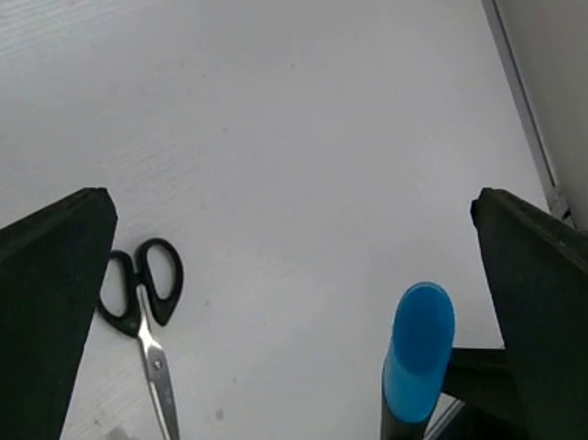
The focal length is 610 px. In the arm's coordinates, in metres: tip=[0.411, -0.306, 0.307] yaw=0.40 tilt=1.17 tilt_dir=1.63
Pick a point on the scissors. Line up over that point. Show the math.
Scissors: at (143, 302)
Where the gripper would land: (21, 218)
Offset right in the picture ~ 0.081 m
Offset up in the picture ~ -0.056 m
Picture right, in the arm's axes = (cos(yaw), sin(yaw)) = (cos(0.40), sin(0.40)) = (0.921, 0.389)
Picture up, in the arm's axes = (-sin(yaw), cos(yaw)) = (-0.389, 0.921)
Move = offset right * picture right + offset up * picture up = 0.081 * (0.921, 0.389) + (-0.056) * (-0.389, 0.921) = (0.096, -0.020) m
Target = tip + move = (0.411, -0.306) + (0.096, -0.020) = (0.507, -0.326) m
Distance to move = sqrt(0.096**2 + (-0.020)**2) = 0.098 m
Already lined up (within 0.02 m)? 0.098 >= 0.02, so no
